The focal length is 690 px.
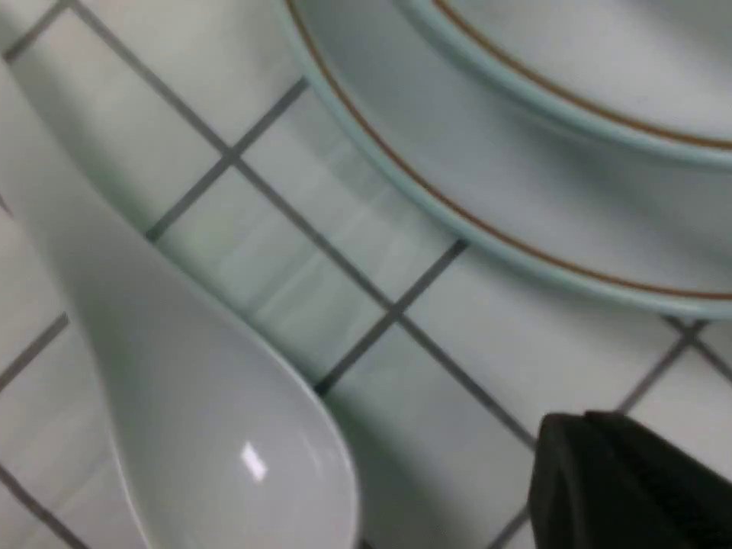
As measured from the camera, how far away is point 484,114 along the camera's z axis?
0.139m

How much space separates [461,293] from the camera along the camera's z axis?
0.148m

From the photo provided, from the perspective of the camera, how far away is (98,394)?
0.140m

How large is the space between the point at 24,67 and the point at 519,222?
10.7cm

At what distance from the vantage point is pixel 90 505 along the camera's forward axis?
0.138 metres

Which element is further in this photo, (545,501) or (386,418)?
(386,418)

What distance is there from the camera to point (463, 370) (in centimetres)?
14.7

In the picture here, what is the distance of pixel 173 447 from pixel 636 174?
0.356ft

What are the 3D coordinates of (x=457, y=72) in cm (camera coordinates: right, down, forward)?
(1.8, -4.0, 13.9)

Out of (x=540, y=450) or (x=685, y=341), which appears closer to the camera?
(x=540, y=450)

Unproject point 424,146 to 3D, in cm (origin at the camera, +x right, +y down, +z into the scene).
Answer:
(1.1, -2.5, 13.6)

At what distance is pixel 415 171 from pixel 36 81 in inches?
3.21

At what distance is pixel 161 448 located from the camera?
14.0cm

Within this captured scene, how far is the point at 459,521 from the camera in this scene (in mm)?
145

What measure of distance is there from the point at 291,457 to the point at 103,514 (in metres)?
0.040

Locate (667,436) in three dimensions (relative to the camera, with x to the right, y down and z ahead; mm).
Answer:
(64, 34, 150)

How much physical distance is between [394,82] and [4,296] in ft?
0.297

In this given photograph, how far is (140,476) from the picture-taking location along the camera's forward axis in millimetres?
140

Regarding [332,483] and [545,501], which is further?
[332,483]

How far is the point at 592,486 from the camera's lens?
0.090 m
